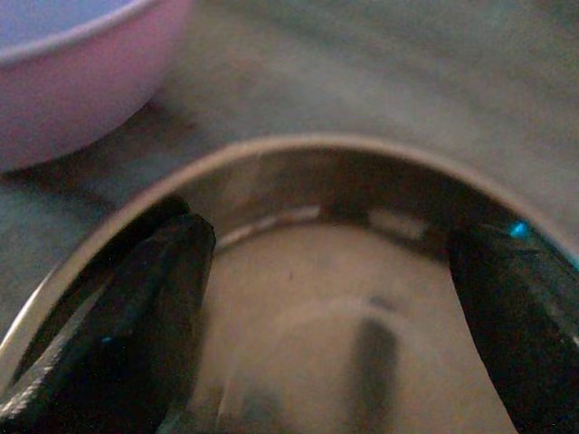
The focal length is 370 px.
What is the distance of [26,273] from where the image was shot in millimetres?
94

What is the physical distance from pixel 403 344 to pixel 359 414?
2.4 centimetres

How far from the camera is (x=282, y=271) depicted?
0.116 m

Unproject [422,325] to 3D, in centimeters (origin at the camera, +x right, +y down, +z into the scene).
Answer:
(4.1, 3.5, 11.3)

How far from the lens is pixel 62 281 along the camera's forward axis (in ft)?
0.265

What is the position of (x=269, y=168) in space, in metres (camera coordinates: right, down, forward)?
(-0.006, -0.013, 0.113)

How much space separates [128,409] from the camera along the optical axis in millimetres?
61

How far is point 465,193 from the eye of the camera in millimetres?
120

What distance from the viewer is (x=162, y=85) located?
13.6 centimetres

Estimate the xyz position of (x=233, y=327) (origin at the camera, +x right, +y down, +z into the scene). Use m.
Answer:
(-0.016, 0.034, 0.106)

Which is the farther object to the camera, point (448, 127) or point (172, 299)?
point (448, 127)

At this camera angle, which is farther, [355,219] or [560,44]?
[560,44]

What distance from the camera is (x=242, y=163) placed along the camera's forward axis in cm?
10.9

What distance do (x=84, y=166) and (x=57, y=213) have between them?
0.056ft

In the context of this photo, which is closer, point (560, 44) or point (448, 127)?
point (448, 127)

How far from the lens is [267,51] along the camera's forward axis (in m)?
0.157

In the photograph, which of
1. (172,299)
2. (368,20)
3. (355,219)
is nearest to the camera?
(172,299)

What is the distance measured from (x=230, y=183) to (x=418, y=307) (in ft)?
0.232

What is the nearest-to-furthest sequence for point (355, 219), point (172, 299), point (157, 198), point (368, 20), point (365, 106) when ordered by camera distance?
1. point (172, 299)
2. point (157, 198)
3. point (355, 219)
4. point (365, 106)
5. point (368, 20)

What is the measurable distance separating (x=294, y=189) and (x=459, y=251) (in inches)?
2.05

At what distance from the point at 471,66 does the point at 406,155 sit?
0.305 ft

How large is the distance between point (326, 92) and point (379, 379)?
108 mm

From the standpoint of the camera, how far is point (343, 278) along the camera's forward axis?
0.386 ft
